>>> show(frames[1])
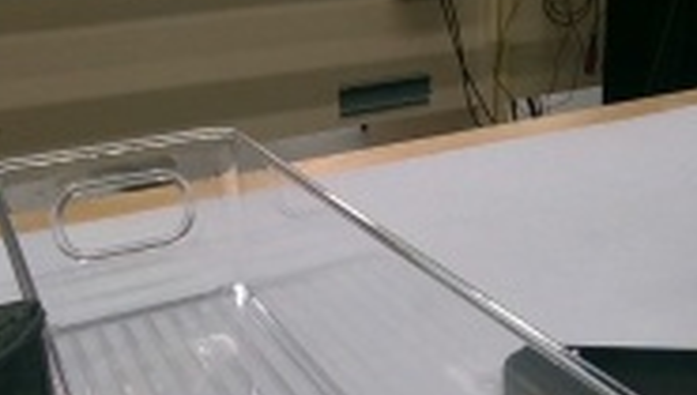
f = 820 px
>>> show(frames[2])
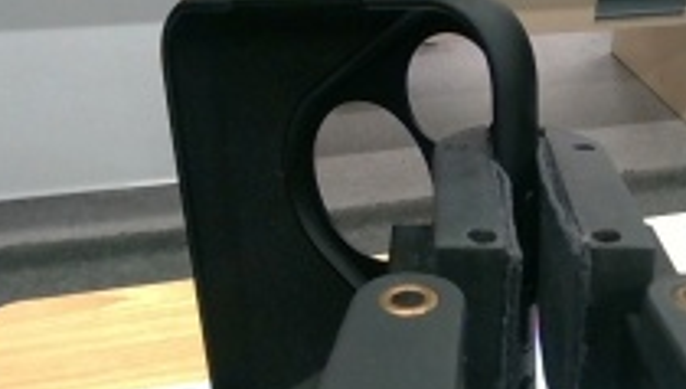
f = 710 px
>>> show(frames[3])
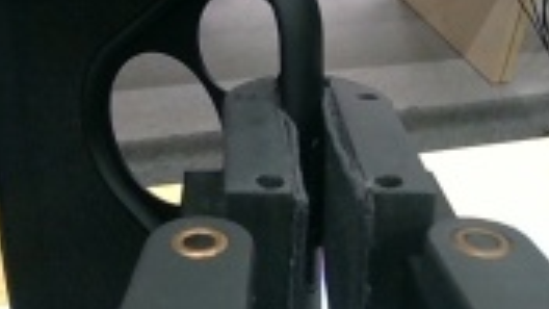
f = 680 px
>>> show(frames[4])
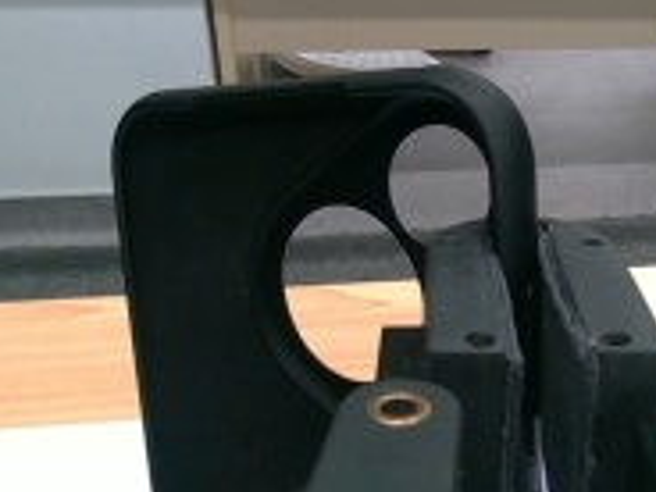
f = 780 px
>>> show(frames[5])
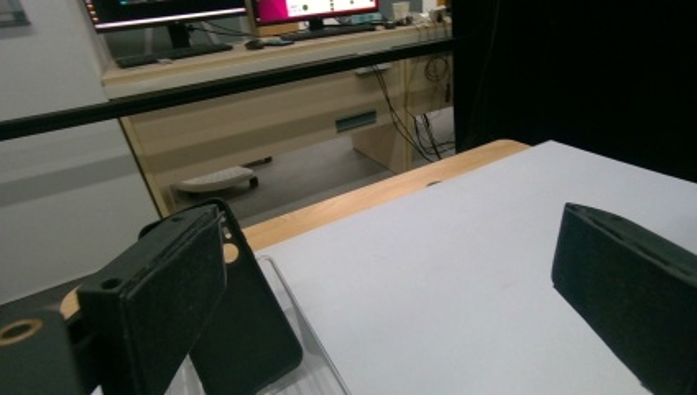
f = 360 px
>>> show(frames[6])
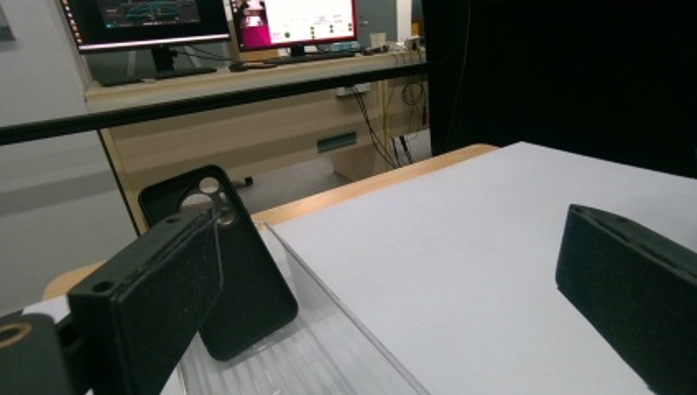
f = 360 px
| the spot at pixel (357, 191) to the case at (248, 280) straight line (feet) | 1 |
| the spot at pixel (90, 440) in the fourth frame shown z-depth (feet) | 1 |
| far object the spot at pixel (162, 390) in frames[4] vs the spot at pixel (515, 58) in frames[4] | spot at pixel (515, 58) in frames[4] |
